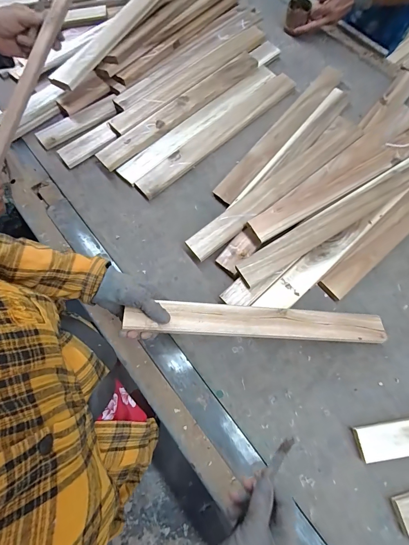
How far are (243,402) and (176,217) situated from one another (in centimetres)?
37.5

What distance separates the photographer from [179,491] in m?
1.09

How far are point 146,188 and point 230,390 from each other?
0.43 meters

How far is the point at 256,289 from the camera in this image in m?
0.53

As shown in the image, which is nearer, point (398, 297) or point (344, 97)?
point (398, 297)

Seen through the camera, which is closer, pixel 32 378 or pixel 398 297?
pixel 32 378

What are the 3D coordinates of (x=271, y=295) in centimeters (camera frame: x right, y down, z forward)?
(12.3, 4.3, 52.7)

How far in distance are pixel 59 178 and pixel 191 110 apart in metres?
0.33

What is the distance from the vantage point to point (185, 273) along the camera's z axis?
1.855 ft

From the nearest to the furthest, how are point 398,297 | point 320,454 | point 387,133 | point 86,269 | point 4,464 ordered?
point 4,464 → point 86,269 → point 320,454 → point 398,297 → point 387,133

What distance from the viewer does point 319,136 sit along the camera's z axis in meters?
0.65

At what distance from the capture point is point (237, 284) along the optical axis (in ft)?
1.74

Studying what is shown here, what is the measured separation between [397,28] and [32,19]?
3.089 feet

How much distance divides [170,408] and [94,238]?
1.183ft

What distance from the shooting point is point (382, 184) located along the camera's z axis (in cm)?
57.4

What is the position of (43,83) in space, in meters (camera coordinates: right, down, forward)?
(-0.387, -0.456, 0.686)

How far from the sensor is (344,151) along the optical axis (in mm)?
612

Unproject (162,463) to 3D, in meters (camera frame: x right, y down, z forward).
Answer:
(-0.163, 0.736, 1.097)

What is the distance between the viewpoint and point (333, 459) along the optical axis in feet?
1.52

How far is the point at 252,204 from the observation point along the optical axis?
577 millimetres

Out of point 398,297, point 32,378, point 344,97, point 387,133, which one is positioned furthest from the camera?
point 344,97

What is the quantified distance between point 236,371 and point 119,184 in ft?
1.51

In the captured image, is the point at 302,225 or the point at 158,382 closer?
the point at 158,382
